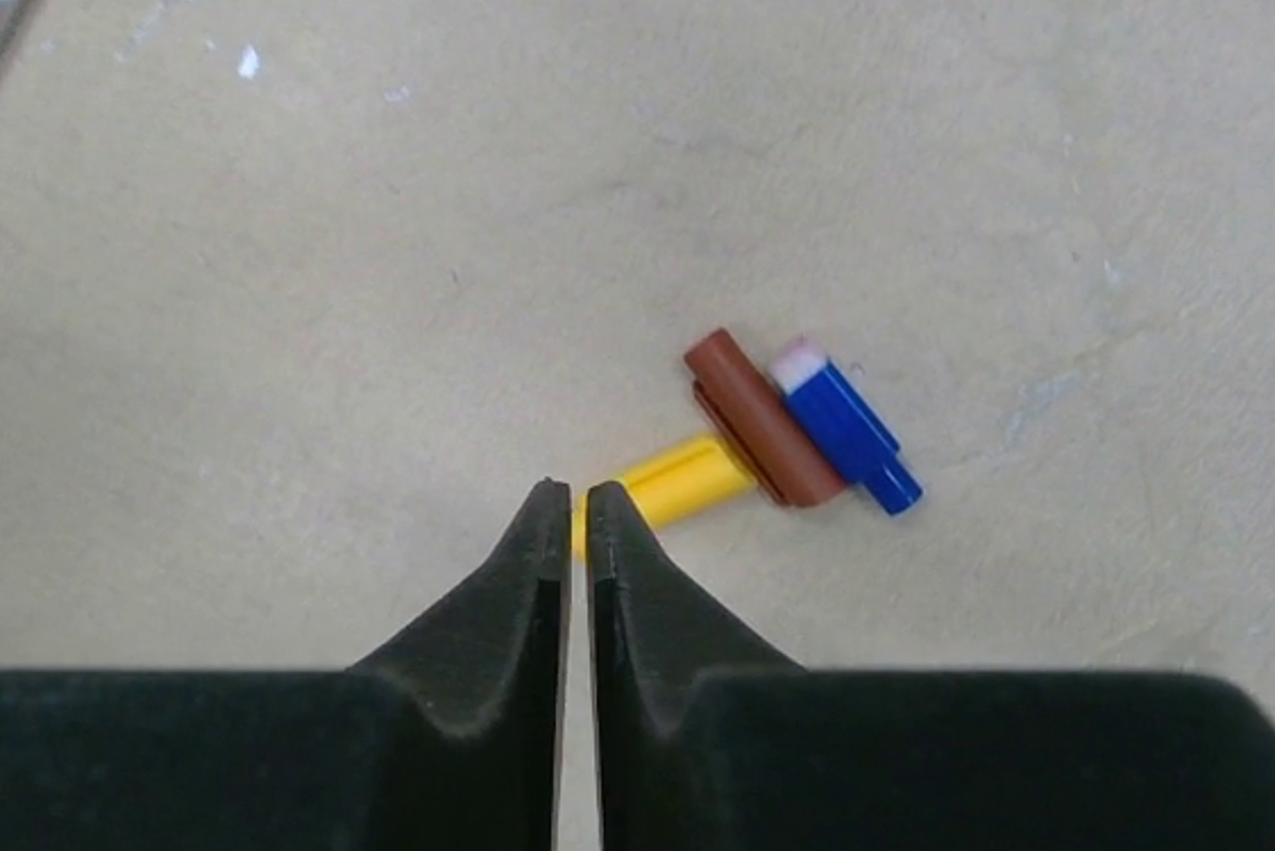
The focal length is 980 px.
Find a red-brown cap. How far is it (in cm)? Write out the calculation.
Location: (754, 416)
Endpoints: (698, 344), (816, 505)
Size in pixels = sqrt((816 - 698)**2 + (505 - 344)**2) = 200 px
Physical size ~ 4.1 cm
Distance from the camera = focal length * physical size / size in pixels = 980 * 4.1 / 200 = 20.1 cm
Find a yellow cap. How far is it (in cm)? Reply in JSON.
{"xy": [674, 477], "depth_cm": 20.8}
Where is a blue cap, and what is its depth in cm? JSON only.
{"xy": [845, 427], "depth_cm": 19.9}
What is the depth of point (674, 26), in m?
0.21
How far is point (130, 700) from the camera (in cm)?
3.4
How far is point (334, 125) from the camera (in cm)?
22.2
